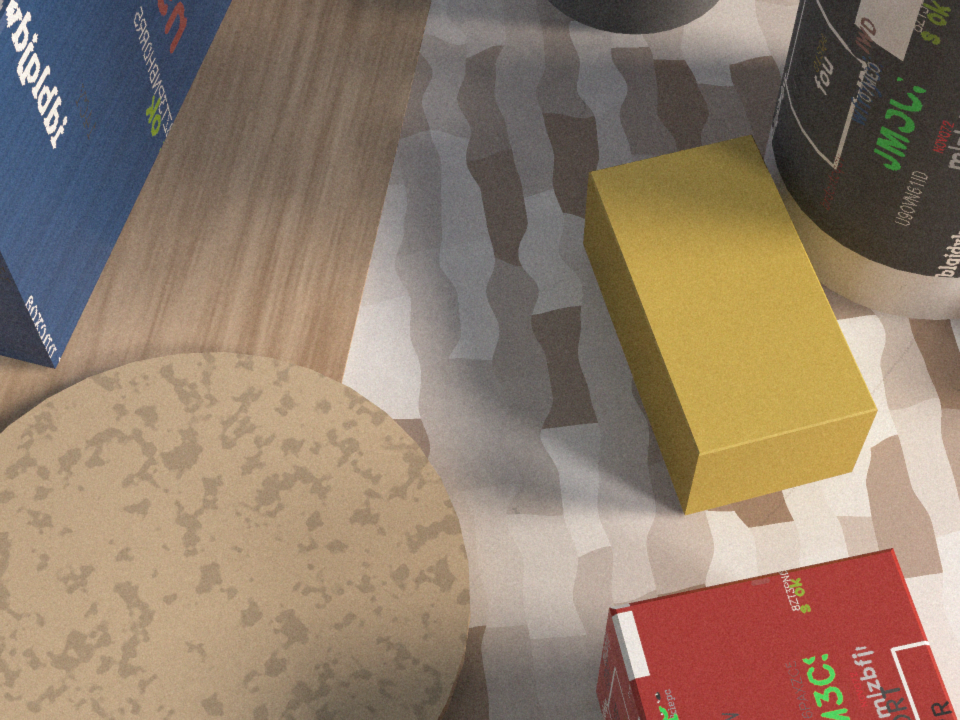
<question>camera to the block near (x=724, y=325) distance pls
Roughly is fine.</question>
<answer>Looks like 29 centimetres.</answer>
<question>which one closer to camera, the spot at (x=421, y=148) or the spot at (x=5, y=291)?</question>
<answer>The spot at (x=5, y=291), I think.</answer>
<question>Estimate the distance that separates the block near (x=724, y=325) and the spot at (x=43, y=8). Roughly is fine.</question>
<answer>Around 13 centimetres, point to point.</answer>
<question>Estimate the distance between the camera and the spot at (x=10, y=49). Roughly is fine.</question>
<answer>Roughly 26 centimetres.</answer>
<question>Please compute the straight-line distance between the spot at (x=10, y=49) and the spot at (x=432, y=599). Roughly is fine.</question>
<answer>Approximately 12 centimetres.</answer>
